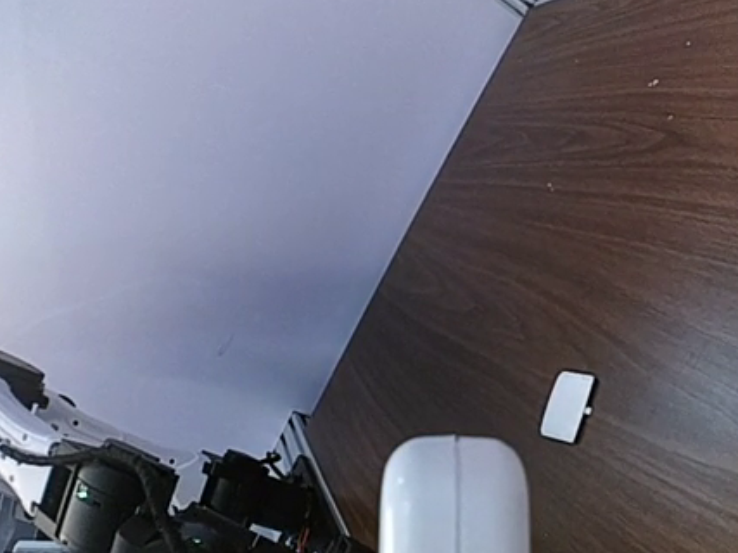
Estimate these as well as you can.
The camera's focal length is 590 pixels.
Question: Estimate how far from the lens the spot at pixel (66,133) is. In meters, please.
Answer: Looks like 0.699 m.

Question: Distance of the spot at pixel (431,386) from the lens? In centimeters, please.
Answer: Approximately 57.0 cm.

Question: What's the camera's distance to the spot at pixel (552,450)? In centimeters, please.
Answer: Looks like 38.7 cm.

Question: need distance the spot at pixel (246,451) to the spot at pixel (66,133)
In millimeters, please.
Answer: That's roughly 528 mm.

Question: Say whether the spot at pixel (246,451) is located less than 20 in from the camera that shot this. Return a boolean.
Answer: false

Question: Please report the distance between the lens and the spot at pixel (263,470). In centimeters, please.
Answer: Depth: 63.6 cm.

